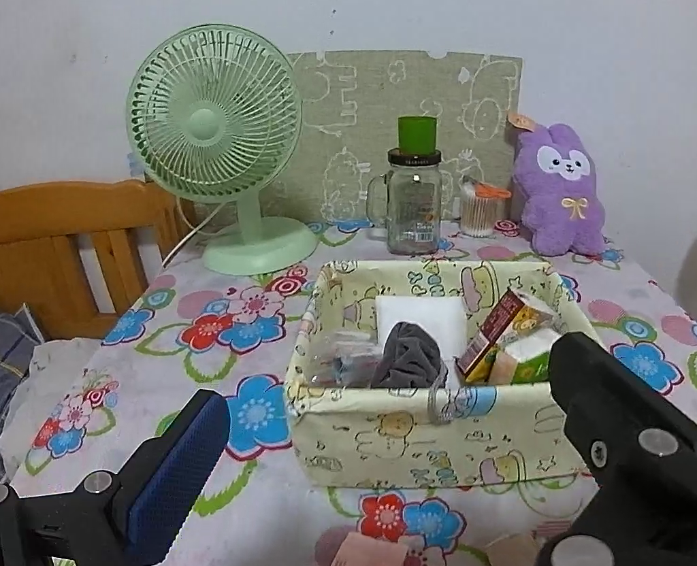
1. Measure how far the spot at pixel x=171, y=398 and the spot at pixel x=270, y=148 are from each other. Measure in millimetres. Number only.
289
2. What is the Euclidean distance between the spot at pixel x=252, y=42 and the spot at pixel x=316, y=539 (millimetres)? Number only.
458
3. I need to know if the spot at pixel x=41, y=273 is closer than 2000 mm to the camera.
Yes
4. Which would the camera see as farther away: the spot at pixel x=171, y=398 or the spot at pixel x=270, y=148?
spot at pixel x=270, y=148
